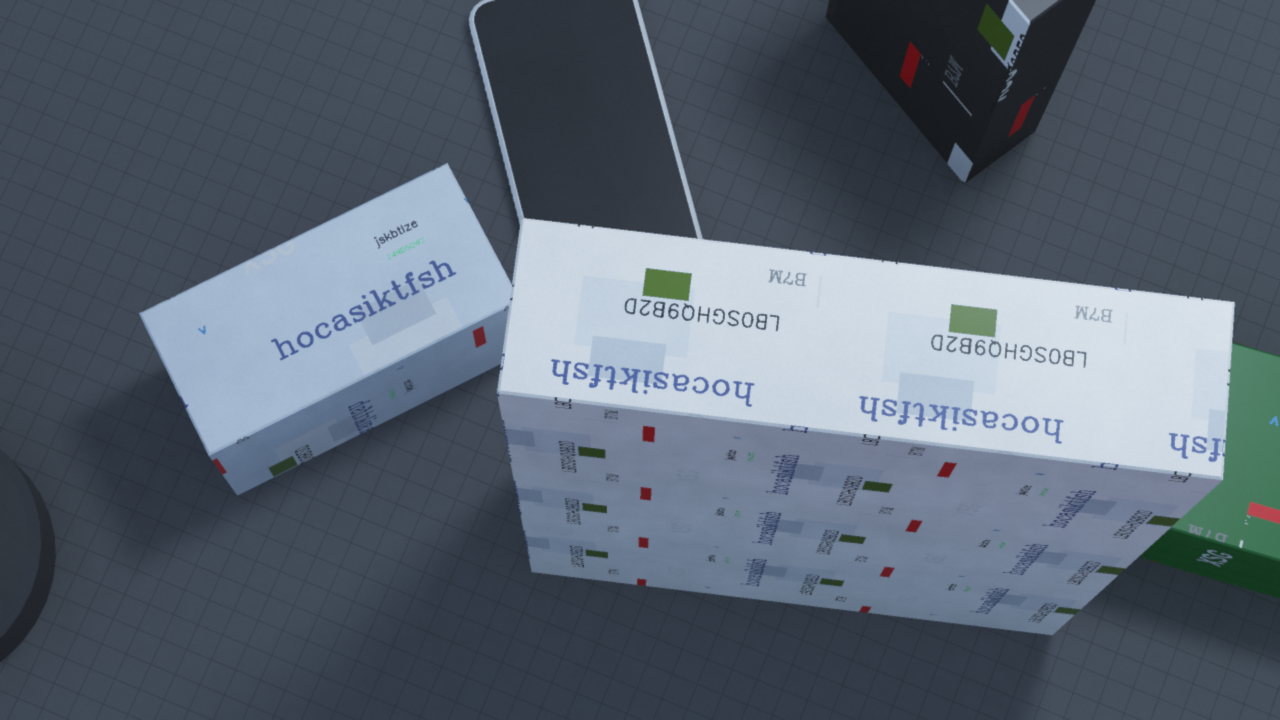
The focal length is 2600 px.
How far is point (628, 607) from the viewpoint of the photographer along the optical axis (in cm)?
102.1

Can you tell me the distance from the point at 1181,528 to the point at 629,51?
29.8 centimetres

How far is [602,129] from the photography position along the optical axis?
3.483 ft

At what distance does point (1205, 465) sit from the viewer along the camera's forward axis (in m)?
0.73

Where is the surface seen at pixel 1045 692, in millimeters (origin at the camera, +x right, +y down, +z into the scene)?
(158, 130, 1014)

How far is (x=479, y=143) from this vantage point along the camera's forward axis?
42.06 inches

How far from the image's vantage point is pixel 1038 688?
1.01 m

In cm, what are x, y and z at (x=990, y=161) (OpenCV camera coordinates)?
(14.3, -8.1, 106.1)

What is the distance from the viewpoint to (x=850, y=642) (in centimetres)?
101.8

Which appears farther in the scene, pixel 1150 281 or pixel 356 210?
pixel 1150 281

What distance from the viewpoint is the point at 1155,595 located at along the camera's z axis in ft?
3.36

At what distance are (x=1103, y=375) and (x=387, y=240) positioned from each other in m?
0.34

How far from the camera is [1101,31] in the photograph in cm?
108.3

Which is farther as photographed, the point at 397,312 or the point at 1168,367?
the point at 397,312

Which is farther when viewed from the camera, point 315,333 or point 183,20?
point 183,20

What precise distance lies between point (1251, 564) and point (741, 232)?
0.24 meters

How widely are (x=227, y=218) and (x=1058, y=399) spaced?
438mm
